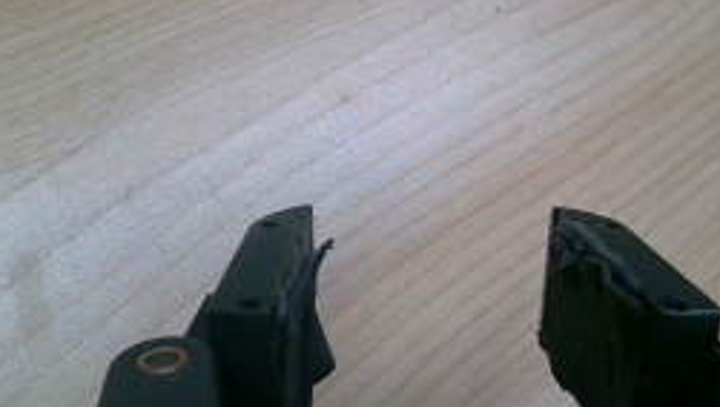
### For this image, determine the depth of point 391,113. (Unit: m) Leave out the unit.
0.151

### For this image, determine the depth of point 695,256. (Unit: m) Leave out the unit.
0.167

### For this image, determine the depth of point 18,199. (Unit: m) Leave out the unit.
0.121

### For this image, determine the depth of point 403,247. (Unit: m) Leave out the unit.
0.142

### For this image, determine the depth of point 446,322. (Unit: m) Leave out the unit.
0.140

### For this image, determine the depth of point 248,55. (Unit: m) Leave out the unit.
0.144

